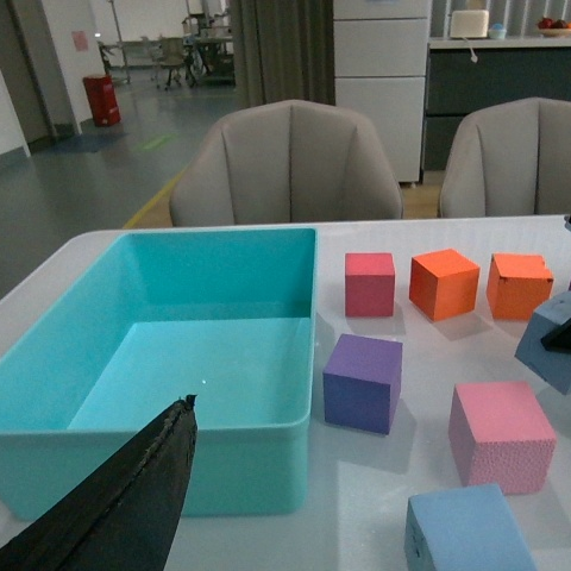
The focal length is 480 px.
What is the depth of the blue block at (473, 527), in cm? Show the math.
Physical size: about 6.7 cm
Opposite edges: (406, 527), (518, 527)
Size in pixels = 518 - 406 = 112 px
Distance = focal length * physical size / size in pixels = 480 * 6.7 / 112 = 28.7 cm
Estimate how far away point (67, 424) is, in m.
0.431
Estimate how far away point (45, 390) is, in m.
0.405
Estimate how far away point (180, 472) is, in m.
0.091
